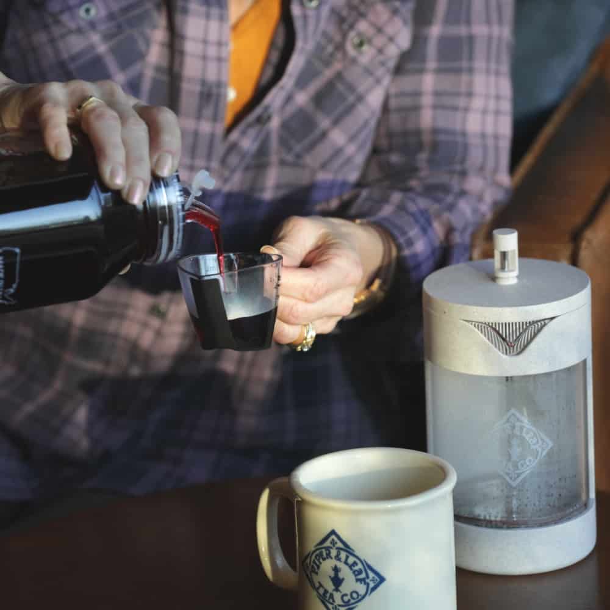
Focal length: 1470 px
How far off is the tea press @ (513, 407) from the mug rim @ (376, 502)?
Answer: ~15.2 cm
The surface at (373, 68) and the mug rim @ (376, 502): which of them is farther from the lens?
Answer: the surface at (373, 68)
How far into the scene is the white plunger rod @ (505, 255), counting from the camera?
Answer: ~87.5 cm
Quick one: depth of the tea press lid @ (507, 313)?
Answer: ~83.4 cm
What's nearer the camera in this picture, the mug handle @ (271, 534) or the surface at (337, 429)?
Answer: the mug handle @ (271, 534)
